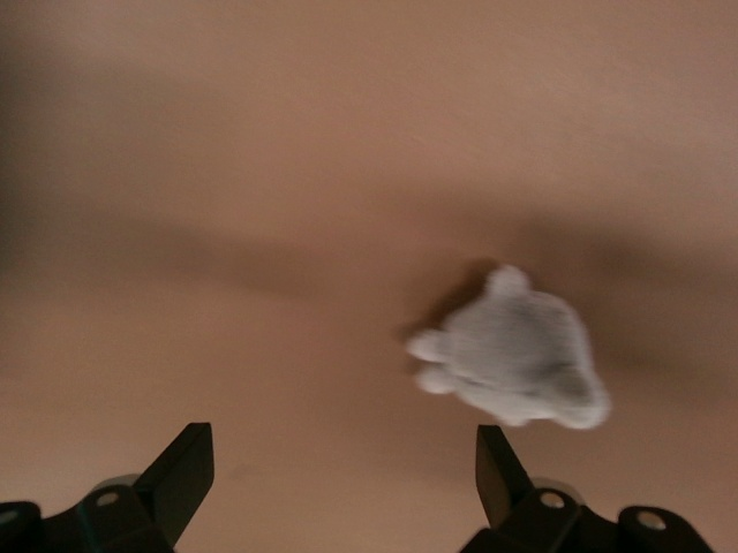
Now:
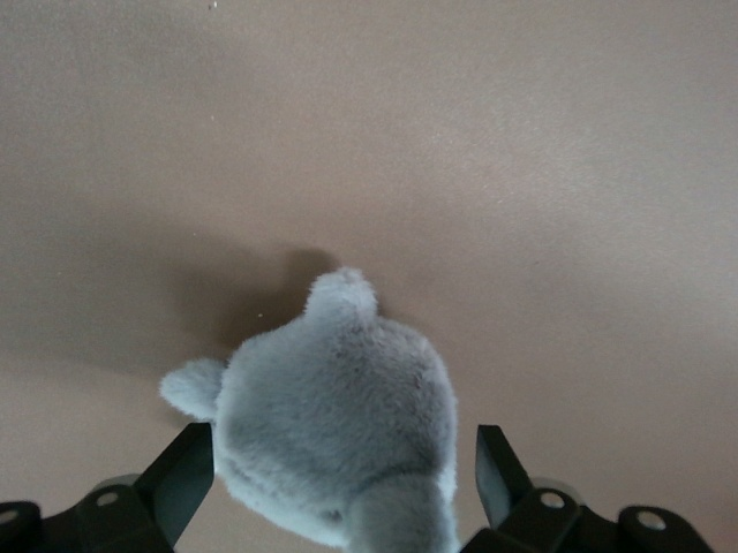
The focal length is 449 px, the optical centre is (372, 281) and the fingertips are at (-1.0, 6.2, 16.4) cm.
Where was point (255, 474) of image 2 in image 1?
[480, 379]
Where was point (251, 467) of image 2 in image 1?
[477, 377]
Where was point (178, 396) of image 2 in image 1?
[420, 350]
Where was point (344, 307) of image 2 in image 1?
[509, 286]
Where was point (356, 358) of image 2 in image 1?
[522, 313]
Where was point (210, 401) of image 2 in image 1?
[438, 351]
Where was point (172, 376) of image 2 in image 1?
[412, 339]
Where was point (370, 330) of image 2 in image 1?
[527, 297]
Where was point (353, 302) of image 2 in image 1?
[514, 283]
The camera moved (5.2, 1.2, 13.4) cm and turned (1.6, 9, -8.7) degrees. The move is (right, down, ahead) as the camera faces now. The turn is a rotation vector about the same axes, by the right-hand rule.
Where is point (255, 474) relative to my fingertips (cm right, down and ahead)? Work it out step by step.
Match in image 1: (480, 379)
Lens distortion: small
Corrected for the turn = (480, 379) rotated by (-1.6, -9, 8.7) degrees = (392, 400)
Parallax in x = 392 - 255 = 137 px
Pixels from centre = 392 - 372 = 20 px
Depth = (focal length · move right - pixels from centre · move ahead) / parallax = (449 · 5.2 - 20 · 13.4) / 137 = (2334.8 - 268) / 137 = 2066.8 / 137 = 15.1 cm
Right of the camera = (x - centre x) · depth / focal length = (255 - 372) · 15.1 / 449 = -3.9 cm
Down from the camera = (y - centre y) · depth / focal length = (474 - 281) · 15.1 / 449 = 6.5 cm
From the fingertips = (right, down, depth) - fingertips = (-3.9, 6.5, 15.1) - (-1.0, 6.2, 16.4) = (-2.9, 0.3, -1.3) cm
Between the fingers? maybe
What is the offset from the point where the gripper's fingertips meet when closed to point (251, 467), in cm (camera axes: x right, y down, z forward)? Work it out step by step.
Match in image 1: (477, 377)
Lens distortion: small
Corrected for the turn = (477, 377) rotated by (-1.6, -9, 8.7) degrees = (389, 397)
Parallax in x = 389 - 251 = 138 px
Pixels from centre = 389 - 372 = 17 px
Depth = (focal length · move right - pixels from centre · move ahead) / parallax = (449 · 5.2 - 17 · 13.4) / 138 = (2334.8 - 227.8) / 138 = 2107 / 138 = 15.3 cm
Right of the camera = (x - centre x) · depth / focal length = (251 - 372) · 15.3 / 449 = -4.1 cm
Down from the camera = (y - centre y) · depth / focal length = (467 - 281) · 15.3 / 449 = 6.3 cm
From the fingertips = (right, down, depth) - fingertips = (-4.1, 6.3, 15.3) - (-1.0, 6.2, 16.4) = (-3.1, 0.1, -1.1) cm
Between the fingers? maybe
